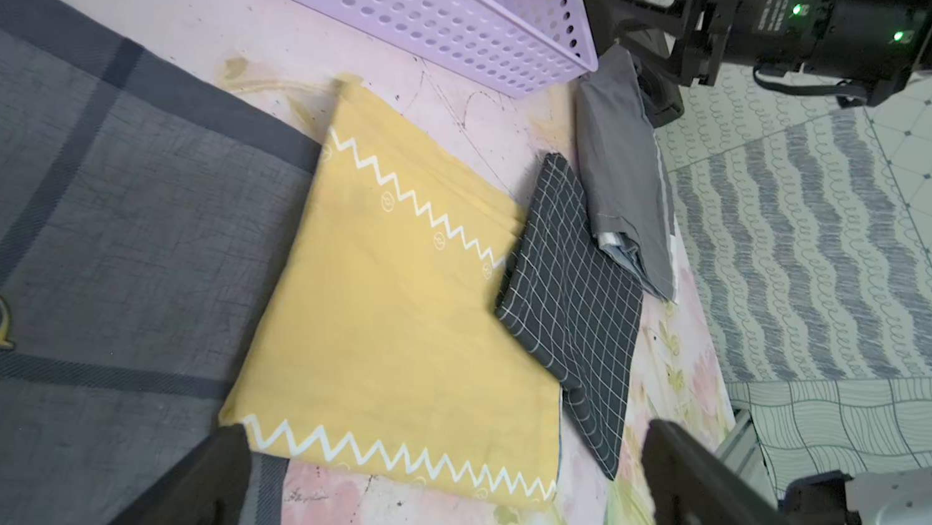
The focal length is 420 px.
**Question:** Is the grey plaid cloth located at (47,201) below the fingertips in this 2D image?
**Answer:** No.

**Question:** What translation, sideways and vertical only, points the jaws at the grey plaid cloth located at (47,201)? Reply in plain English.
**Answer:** For a straight-on approach to the grey plaid cloth located at (47,201), shift the end effector 15.1 centimeters left and 1.9 centimeters up.

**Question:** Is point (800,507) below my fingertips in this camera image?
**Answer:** Yes.

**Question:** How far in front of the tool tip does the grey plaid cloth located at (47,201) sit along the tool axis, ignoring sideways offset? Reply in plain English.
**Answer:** In the pointing direction, the distance still to close between the jaws and the grey plaid cloth located at (47,201) is 8.1 centimeters.

